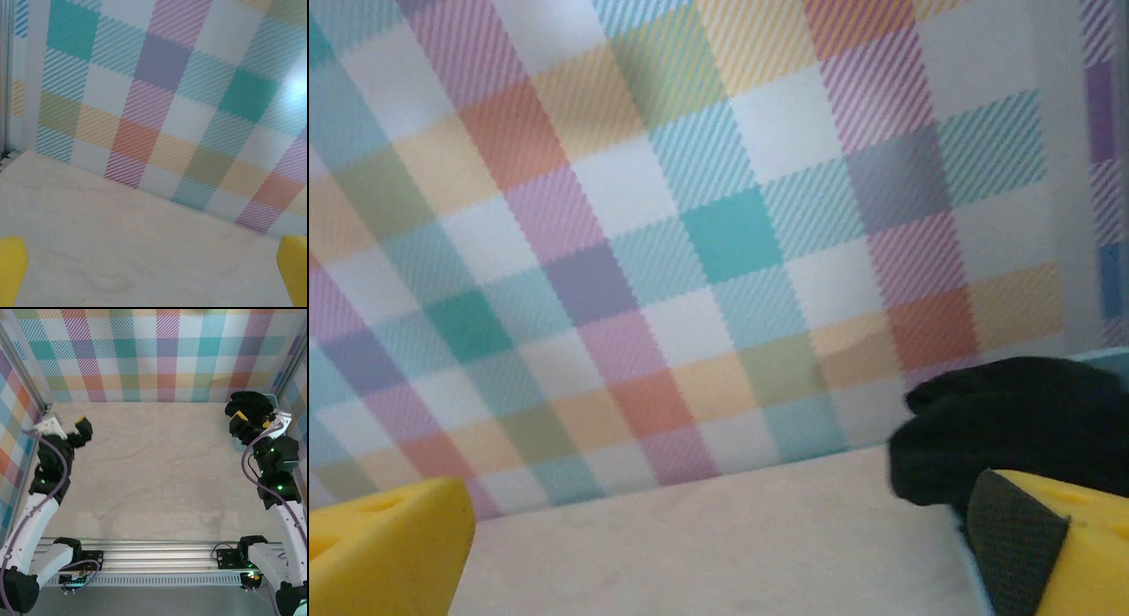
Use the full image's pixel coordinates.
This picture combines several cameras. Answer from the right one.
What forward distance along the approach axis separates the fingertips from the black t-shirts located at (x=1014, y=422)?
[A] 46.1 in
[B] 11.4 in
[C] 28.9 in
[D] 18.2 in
[B]
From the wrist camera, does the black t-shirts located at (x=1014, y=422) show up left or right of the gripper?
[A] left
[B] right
[B]
